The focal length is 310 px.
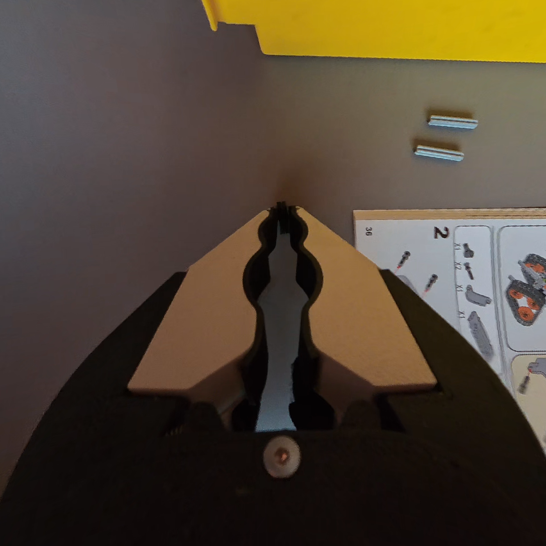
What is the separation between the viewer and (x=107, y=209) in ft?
0.513

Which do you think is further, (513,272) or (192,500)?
(513,272)

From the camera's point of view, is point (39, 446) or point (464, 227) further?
point (464, 227)

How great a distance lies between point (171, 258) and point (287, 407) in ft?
0.299

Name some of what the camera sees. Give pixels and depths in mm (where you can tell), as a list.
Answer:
- open instruction booklet [521,309]: 150 mm
- grey table [75,106]: 153 mm
- small black pin [281,220]

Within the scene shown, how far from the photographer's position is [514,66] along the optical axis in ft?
0.470

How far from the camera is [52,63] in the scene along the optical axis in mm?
152

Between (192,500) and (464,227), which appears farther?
(464,227)

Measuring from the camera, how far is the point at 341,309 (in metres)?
0.083

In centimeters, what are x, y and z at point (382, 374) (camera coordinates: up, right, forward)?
(-2.1, 2.3, 6.8)

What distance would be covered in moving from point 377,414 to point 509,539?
0.022 m

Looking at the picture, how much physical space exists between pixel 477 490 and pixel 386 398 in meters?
0.019

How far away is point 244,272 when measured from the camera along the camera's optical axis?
96 millimetres

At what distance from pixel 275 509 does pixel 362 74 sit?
0.172 m

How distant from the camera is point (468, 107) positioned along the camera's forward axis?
146mm

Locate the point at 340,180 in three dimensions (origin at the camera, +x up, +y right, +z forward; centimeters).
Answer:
(4.7, 3.4, 15.1)

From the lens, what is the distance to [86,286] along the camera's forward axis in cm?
15.9

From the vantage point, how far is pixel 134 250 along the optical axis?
15.7cm
